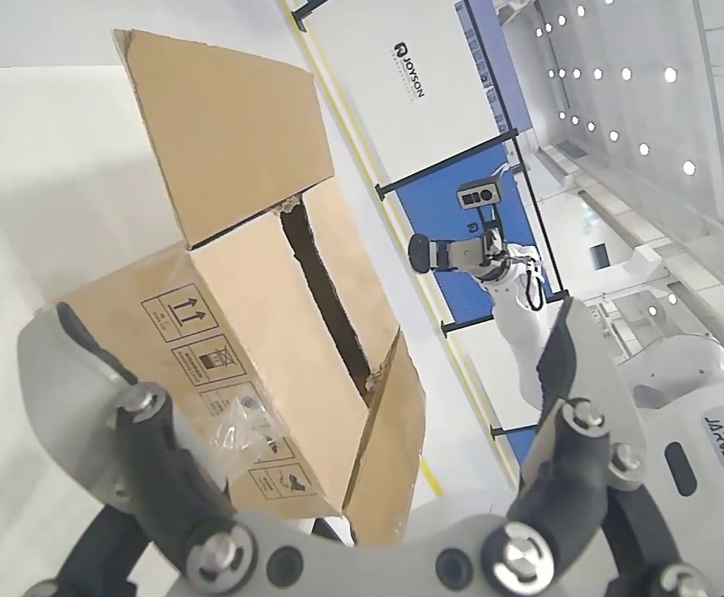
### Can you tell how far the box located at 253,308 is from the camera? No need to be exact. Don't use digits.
Eleven inches

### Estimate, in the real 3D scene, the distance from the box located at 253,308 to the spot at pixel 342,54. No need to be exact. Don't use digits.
One hundred twenty inches

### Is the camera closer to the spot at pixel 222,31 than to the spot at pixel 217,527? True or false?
False

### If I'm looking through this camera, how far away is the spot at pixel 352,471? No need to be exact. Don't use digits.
Fourteen inches

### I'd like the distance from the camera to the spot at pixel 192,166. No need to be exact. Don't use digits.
Nine inches

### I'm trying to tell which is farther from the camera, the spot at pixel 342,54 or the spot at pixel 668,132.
The spot at pixel 668,132

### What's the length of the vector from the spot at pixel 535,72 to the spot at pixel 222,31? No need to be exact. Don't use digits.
Two hundred sixty-nine inches

